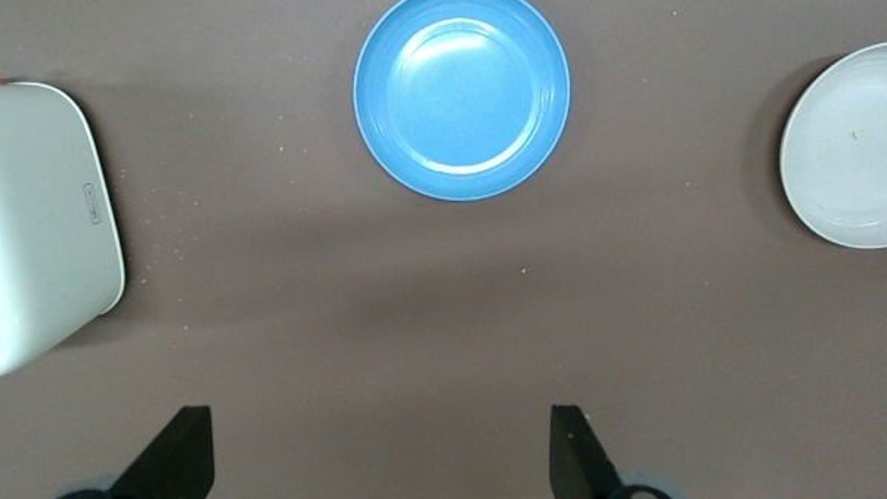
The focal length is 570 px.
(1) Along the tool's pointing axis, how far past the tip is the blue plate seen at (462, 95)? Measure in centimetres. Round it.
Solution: Estimated 39 centimetres.
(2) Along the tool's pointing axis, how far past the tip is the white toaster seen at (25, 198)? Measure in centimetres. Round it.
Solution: Estimated 27 centimetres.
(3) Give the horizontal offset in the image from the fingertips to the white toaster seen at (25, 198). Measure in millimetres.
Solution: Something like 290 millimetres left.
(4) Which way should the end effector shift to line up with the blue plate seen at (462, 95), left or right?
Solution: Hmm, right.
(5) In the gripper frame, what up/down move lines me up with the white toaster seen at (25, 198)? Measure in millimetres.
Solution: Shift 41 millimetres up.
